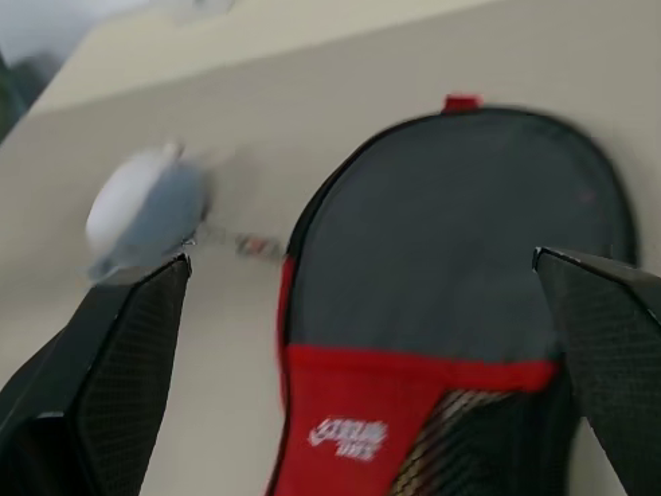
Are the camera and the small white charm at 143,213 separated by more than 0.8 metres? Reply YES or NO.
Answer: NO.
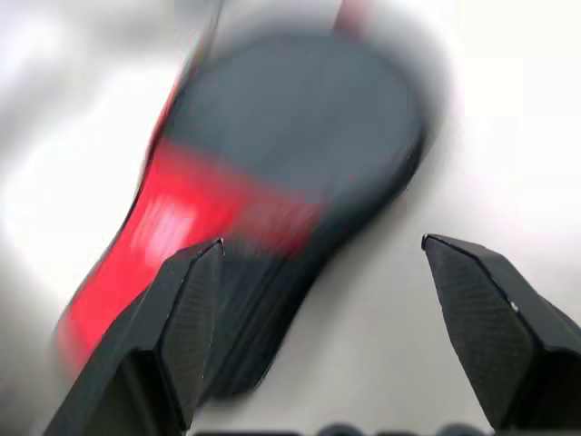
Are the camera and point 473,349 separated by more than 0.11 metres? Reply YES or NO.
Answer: NO.
